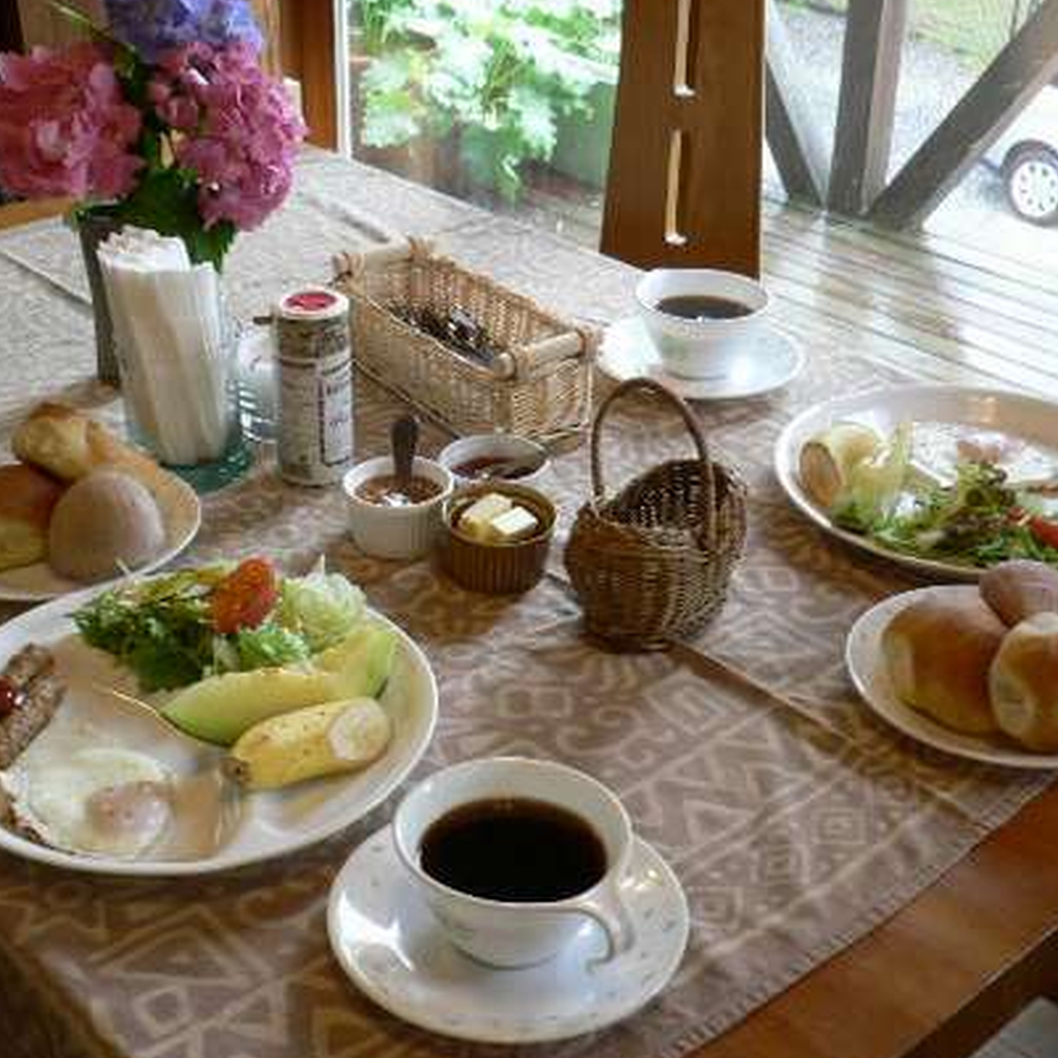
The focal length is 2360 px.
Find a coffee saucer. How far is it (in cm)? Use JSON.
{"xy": [486, 993], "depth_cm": 108.3}
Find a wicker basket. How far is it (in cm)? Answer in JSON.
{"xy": [655, 542], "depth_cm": 129.2}
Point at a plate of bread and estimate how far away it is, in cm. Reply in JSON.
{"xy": [1009, 671], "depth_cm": 122.3}
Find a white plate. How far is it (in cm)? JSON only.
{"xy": [159, 742], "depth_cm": 124.9}
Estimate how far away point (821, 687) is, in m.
1.298
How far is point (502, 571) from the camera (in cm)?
136.8
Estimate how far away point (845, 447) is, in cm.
147.8
